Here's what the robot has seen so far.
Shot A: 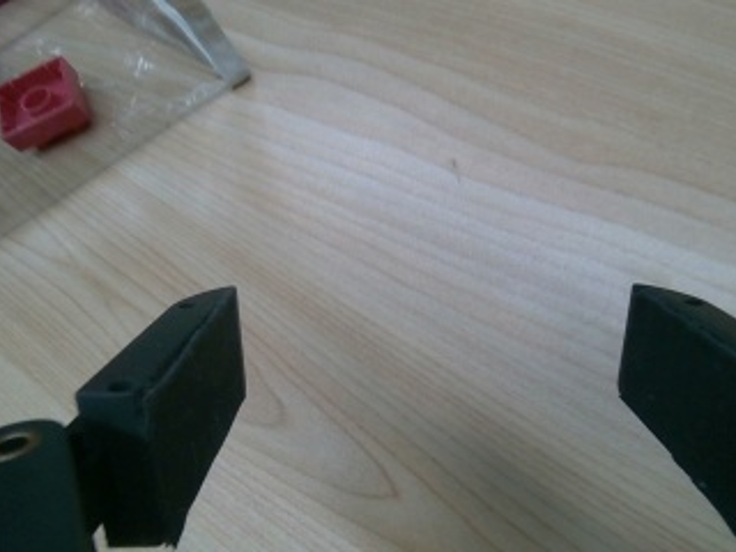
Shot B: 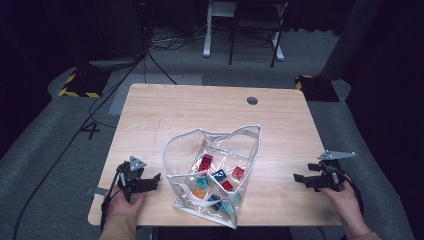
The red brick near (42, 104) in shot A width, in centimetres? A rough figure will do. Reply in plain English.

Around 3 centimeters across.

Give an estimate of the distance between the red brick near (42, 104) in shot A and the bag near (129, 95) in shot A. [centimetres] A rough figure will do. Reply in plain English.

~3 centimeters

